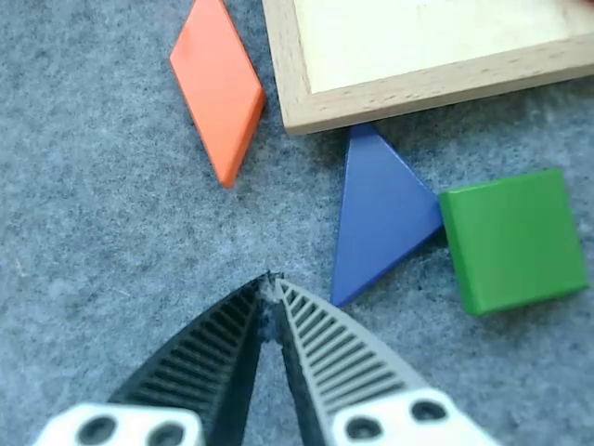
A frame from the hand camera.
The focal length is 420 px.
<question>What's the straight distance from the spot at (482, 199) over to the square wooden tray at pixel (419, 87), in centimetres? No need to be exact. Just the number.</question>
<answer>4</answer>
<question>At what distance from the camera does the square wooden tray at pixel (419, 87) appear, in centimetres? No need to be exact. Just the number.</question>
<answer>13</answer>
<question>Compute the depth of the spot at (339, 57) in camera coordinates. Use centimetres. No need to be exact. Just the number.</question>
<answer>14</answer>
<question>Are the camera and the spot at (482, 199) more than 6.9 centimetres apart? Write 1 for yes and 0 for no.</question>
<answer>1</answer>
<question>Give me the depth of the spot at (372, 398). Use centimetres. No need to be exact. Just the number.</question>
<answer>8</answer>
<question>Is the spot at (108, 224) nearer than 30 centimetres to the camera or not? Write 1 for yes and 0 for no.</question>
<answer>1</answer>
